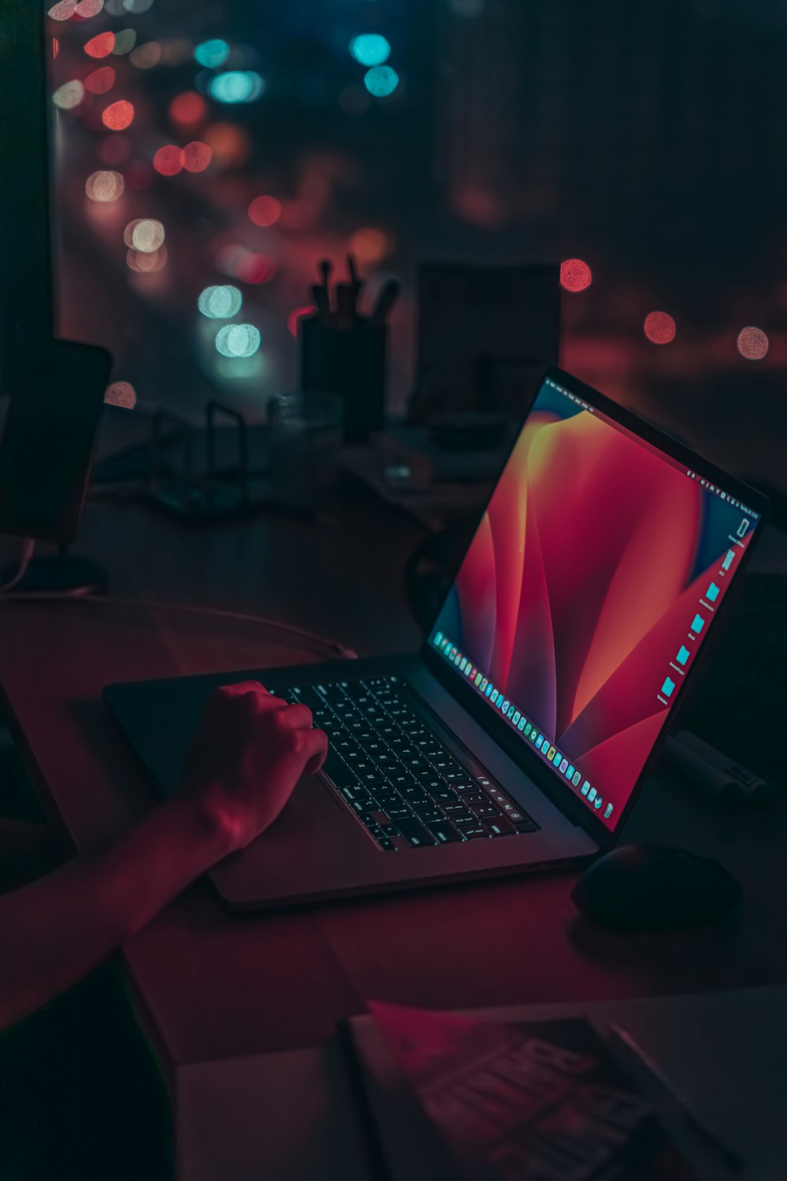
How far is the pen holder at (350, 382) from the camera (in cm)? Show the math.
Edges: (357, 317), (357, 444)
Real span across the line of sight ~ 20.1 cm
Span in pixels = 444 - 317 = 127 px
Focal length ~ 1130 px
Depth = focal length * real span / span in pixels = 1130 * 20.1 / 127 = 178.8 cm
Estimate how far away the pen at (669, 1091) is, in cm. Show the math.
Edges: (610, 1026), (740, 1171)
Real span across the line of sight ~ 9.6 cm
Span in pixels = sqrt((740 - 610)**2 + (1171 - 1026)**2) = 195 px
Depth = focal length * real span / span in pixels = 1130 * 9.6 / 195 = 55.6 cm
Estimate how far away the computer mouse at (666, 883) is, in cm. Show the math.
Edges: (572, 890), (741, 889)
Real span across the line of sight ~ 10.8 cm
Span in pixels = sqrt((741 - 572)**2 + (890 - 889)**2) = 169 px
Depth = focal length * real span / span in pixels = 1130 * 10.8 / 169 = 72.2 cm
